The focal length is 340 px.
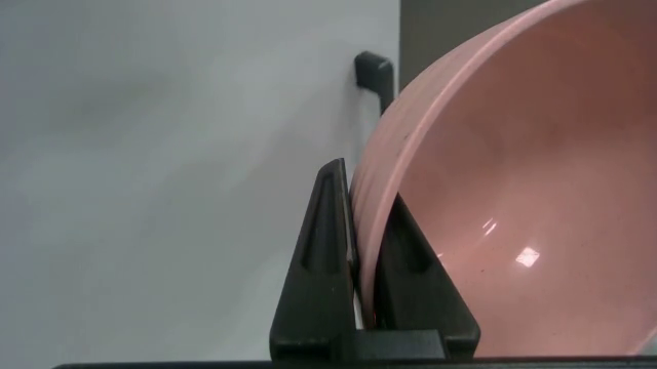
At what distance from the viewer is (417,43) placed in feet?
0.86

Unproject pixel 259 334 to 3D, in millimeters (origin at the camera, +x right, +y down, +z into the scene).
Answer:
(-60, 132, 306)

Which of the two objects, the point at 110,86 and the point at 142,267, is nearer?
the point at 110,86

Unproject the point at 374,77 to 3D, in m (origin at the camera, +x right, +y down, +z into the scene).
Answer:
(0.033, -0.075, 0.222)

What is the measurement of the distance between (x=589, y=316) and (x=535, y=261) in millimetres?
31

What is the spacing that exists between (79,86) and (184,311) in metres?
0.15

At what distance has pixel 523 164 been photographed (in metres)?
0.16

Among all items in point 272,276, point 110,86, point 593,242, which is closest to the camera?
point 110,86

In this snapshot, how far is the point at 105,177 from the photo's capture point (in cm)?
14.4

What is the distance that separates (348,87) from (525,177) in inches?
4.87

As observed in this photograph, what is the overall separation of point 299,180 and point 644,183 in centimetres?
18.6

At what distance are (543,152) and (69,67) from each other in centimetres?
20.0

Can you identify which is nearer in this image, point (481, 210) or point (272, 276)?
point (481, 210)

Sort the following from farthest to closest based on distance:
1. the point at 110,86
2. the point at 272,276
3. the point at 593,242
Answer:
the point at 272,276, the point at 593,242, the point at 110,86

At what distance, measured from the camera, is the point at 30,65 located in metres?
0.11

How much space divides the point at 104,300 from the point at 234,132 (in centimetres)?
11.0

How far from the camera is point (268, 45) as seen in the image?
170 millimetres

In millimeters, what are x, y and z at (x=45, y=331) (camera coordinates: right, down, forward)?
(-132, 67, 158)

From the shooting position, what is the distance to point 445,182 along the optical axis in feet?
0.52

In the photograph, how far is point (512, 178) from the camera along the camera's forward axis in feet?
0.54

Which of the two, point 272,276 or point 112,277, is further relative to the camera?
point 272,276

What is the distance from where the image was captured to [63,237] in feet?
0.47

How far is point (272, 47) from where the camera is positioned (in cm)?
17.2
